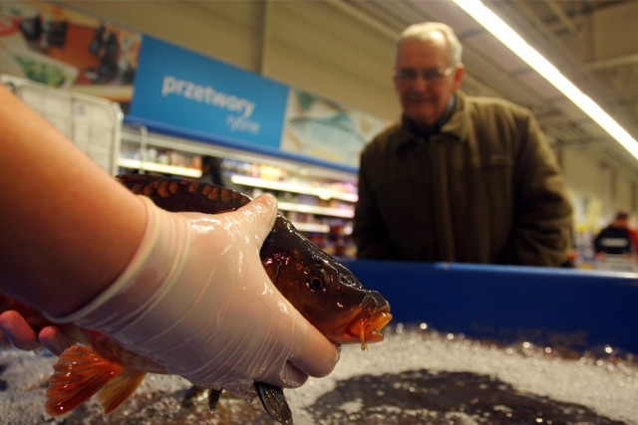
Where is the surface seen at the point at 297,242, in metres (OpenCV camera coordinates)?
(-0.04, 0.06, 0.87)

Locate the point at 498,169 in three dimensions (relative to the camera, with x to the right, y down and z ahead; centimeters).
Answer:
(87, -21, 214)

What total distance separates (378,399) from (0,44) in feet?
15.4

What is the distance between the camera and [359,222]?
99.1 inches

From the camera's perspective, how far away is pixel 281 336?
2.32 feet

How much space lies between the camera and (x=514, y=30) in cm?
299

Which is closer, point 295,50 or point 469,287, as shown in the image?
point 469,287

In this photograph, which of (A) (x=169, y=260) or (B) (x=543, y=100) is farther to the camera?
(B) (x=543, y=100)

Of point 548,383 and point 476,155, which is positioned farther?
point 476,155

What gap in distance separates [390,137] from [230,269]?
6.22 feet

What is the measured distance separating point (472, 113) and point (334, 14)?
6113 millimetres

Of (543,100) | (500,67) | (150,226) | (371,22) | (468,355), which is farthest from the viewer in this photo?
(543,100)

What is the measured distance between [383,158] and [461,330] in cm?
99

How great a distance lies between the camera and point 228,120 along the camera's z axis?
549cm

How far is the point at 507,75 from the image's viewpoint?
860 centimetres

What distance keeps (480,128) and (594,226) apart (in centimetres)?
1242

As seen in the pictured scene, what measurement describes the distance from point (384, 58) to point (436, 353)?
8094 millimetres

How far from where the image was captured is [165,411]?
1.14m

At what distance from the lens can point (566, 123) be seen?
38.7 feet

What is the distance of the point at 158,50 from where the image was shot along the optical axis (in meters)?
4.90

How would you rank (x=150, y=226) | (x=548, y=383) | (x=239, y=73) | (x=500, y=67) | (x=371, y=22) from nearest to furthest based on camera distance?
(x=150, y=226) → (x=548, y=383) → (x=239, y=73) → (x=371, y=22) → (x=500, y=67)

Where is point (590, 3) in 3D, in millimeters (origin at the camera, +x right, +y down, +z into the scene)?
(4437, -3419, 7238)

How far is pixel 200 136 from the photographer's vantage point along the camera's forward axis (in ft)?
14.8
